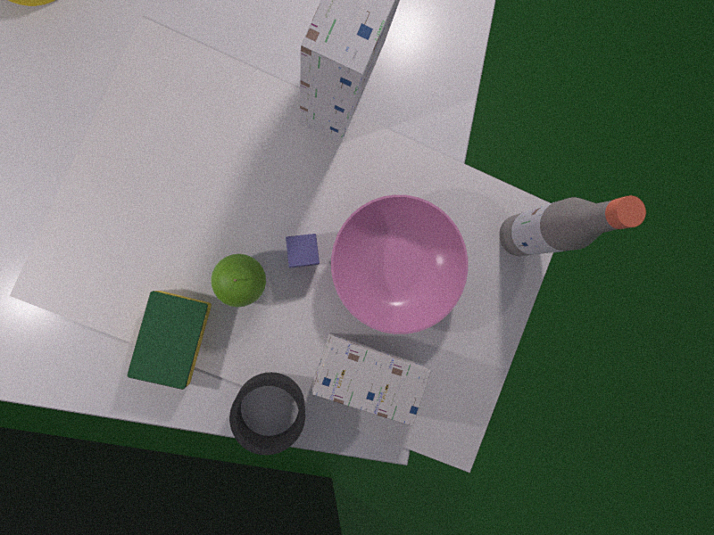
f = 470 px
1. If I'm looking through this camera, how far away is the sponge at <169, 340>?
587 millimetres
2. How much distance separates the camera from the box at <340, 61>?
437 millimetres
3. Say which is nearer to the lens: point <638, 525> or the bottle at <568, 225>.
The bottle at <568, 225>
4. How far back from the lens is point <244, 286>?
572 millimetres
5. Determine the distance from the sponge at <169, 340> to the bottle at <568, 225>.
488 millimetres
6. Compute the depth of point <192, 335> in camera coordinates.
591 millimetres
